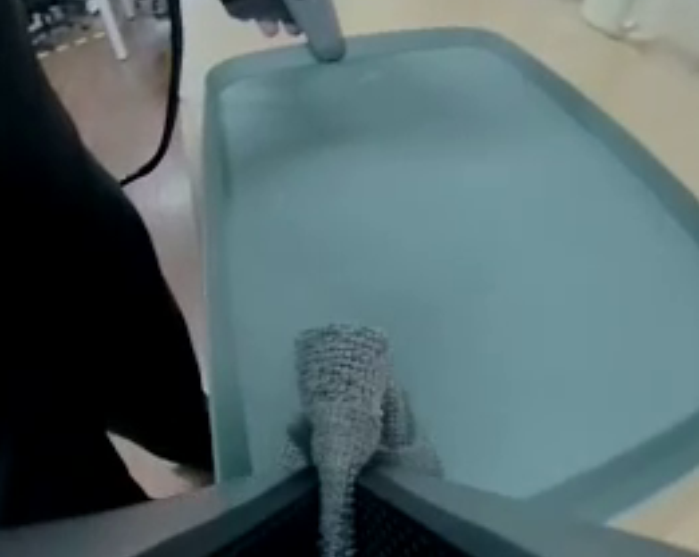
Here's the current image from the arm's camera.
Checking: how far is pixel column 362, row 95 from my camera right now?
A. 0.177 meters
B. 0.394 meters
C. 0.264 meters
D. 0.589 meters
C.
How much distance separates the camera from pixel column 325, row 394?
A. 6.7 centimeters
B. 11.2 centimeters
B.
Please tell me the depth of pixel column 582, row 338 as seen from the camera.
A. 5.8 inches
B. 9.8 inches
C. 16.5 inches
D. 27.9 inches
A.
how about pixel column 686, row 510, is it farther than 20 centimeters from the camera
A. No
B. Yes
A.
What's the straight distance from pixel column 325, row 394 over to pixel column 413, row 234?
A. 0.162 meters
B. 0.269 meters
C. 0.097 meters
C.
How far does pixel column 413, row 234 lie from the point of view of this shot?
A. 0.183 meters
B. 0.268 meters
A.
